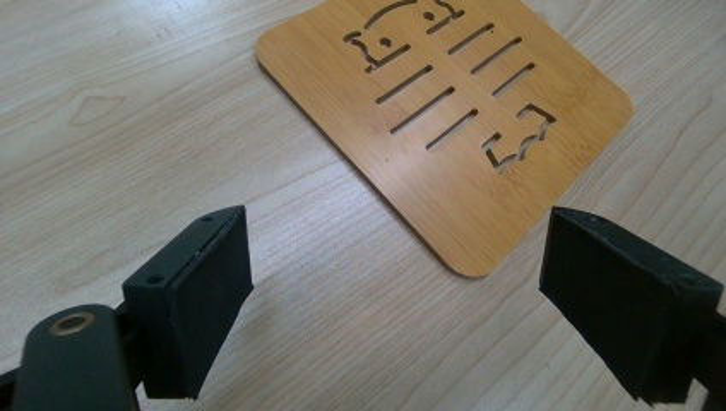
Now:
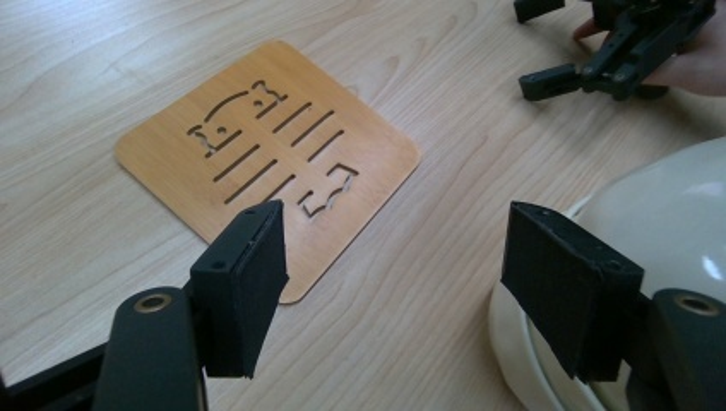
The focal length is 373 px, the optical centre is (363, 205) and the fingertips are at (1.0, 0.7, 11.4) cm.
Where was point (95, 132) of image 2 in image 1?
[232, 24]
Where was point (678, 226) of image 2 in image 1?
out of view
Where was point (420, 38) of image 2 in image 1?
out of view
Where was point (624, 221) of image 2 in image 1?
out of view
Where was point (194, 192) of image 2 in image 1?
[352, 113]
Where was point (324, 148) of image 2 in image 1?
[511, 82]
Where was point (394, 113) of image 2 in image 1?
[593, 53]
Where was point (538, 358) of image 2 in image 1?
out of view
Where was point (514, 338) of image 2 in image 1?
out of view
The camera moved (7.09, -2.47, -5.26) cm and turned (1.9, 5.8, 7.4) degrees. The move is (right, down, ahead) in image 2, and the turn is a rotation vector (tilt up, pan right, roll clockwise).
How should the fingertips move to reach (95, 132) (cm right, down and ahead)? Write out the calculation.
Same point in image 1: (232, 24)
Lens distortion: small
Corrected for the turn = (232, 24) rotated by (-1.9, -5.8, -7.4) degrees = (168, 53)
Parallax in y = 53 − 132 = -79 px
Pixels from centre = 53 − 205 = -152 px
Depth = (focal length × move down − pixels from centre × move ahead) / parallax = (373 × (-2.47) − (-152) × (-5.26)) / (-79) = (-921.31 − 799.52) / (-79) = -1720.83 / (-79) = 21.8 cm
Right of the camera ≈ -15.9 cm
Down from the camera ≈ -4.3 cm
From the fingertips = (right, down, depth) − fingertips = (-15.9, -4.3, 21.8) − (1.0, 0.7, 11.4) = (-16.9, -5.0, 10.4) cm
If I closed now, would that point be between the fingertips? no
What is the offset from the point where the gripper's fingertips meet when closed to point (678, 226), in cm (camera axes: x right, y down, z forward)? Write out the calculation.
Same point in image 1: out of view, so can't triangulate
Depth ≈ 11.4 cm
Right of the camera ≈ 9.8 cm
Down from the camera ≈ 0.7 cm
From the fingertips = (right, down, depth) − fingertips = (9.8, 0.7, 11.4) − (1.0, 0.7, 11.4) = (8.8, 0.0, 0.0) cm
If I closed now, would that point be between the fingertips? no
